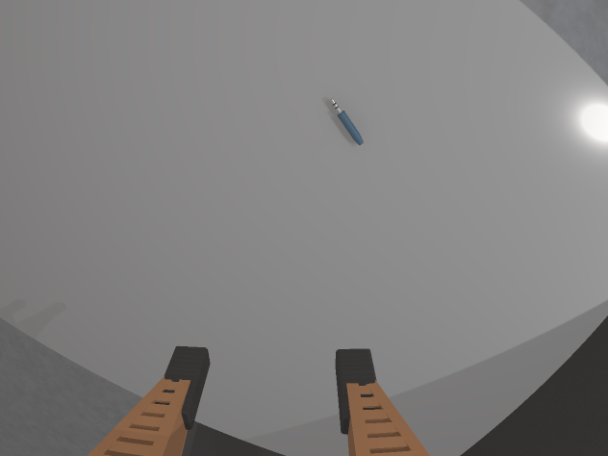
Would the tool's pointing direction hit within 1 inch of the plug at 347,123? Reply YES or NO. NO.
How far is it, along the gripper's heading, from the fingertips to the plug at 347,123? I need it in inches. Roughly 9.6 inches.
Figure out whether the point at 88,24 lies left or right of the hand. Left.
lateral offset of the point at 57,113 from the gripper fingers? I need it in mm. Left: 223 millimeters.
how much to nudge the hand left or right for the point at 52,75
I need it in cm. Left: 22.4 centimeters.
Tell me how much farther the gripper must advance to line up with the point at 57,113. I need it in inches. Roughly 10.1 inches.
